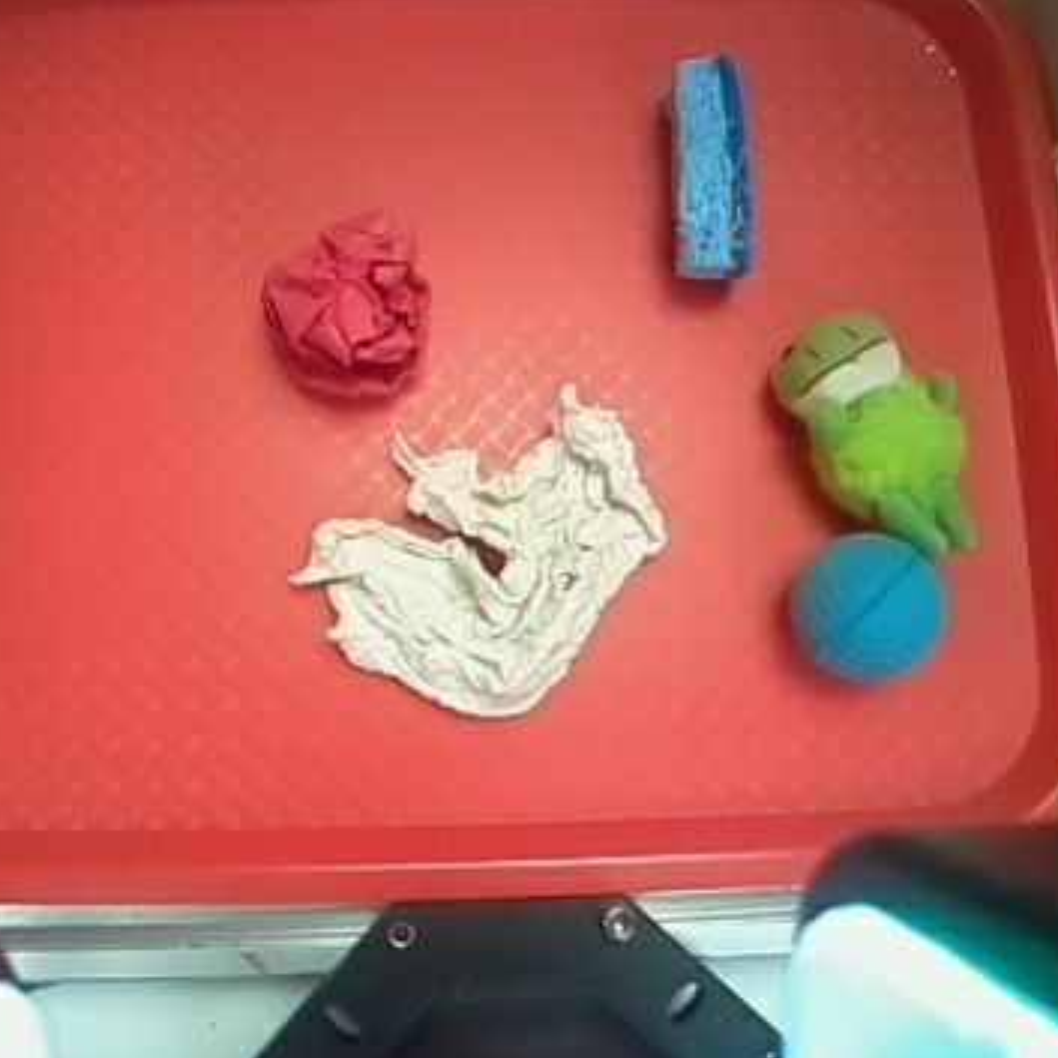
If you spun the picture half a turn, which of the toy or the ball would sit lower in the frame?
the toy
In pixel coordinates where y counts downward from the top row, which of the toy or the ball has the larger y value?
the ball
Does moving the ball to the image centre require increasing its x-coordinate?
no
